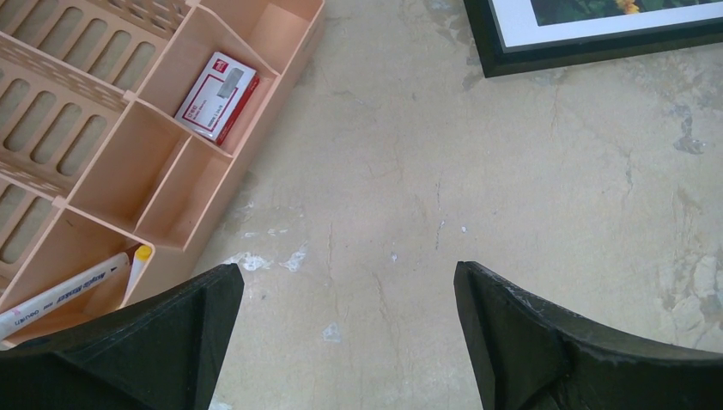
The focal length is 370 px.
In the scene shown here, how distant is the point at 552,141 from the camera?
1.206ft

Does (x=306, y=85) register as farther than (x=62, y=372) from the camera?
Yes

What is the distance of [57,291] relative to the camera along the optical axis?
23.4 centimetres

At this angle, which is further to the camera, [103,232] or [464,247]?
[464,247]

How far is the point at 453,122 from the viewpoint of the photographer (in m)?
0.360

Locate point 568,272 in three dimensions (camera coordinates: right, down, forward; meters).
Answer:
(0.198, 0.065, 0.346)

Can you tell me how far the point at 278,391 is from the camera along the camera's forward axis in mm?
304

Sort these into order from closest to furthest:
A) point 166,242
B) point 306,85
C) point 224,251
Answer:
point 166,242 < point 224,251 < point 306,85

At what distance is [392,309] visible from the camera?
1.064 feet

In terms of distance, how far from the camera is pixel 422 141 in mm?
354

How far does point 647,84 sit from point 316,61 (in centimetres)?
35.4

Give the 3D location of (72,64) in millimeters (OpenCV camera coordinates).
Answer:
(-256, -125, 329)

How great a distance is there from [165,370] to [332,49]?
0.331 metres

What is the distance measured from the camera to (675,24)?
39.8 cm

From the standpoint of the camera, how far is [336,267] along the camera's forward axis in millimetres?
326

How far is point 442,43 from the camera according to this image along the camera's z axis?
374 millimetres

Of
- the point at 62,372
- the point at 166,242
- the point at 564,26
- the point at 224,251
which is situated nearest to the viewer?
the point at 62,372

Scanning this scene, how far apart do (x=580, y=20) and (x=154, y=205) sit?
447mm

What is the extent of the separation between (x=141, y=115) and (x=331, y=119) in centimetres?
15.6

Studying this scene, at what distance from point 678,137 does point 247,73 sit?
0.440 meters

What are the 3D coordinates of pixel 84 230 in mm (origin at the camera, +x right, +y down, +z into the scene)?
(-189, 18, 252)

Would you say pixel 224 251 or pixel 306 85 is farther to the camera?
pixel 306 85

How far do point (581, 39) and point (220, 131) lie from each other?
0.374m
